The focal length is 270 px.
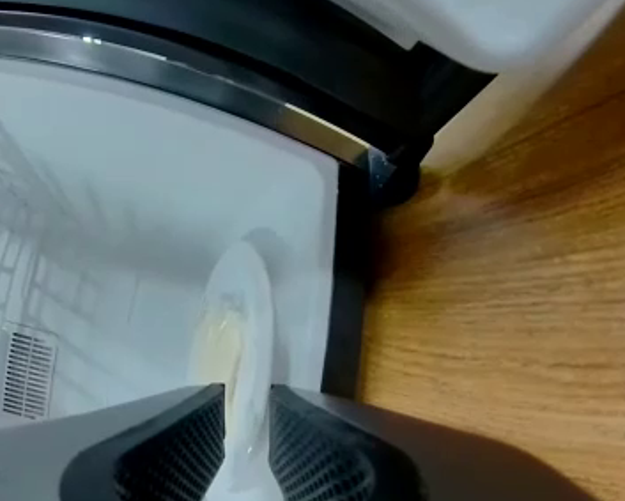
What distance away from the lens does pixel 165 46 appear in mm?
70

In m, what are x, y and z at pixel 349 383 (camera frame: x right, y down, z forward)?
(0.020, 0.063, 0.122)

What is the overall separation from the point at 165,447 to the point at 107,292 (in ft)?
0.784

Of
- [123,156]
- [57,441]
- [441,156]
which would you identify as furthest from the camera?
[441,156]

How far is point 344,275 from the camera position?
131mm

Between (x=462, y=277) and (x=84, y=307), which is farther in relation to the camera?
(x=84, y=307)

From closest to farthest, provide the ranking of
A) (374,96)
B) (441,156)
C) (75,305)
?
1. (374,96)
2. (441,156)
3. (75,305)

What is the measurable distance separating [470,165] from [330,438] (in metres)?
0.135

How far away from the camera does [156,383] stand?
0.760 ft

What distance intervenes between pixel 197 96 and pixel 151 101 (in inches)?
0.81

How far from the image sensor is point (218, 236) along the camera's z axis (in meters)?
0.213

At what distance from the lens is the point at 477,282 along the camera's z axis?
11.4 centimetres

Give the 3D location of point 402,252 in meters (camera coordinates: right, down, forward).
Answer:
(0.051, 0.001, 0.153)

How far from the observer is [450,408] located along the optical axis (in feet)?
0.343

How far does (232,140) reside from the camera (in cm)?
11.7

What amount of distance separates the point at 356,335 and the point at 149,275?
0.764 ft

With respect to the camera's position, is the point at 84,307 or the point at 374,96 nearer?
the point at 374,96

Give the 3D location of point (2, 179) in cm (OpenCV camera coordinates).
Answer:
(-22.9, -5.9, 11.5)

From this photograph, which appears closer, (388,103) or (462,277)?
(388,103)

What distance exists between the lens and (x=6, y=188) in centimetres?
12.6

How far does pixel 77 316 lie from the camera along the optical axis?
0.658ft

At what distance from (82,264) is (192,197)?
0.177m

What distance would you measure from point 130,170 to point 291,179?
3.78 inches
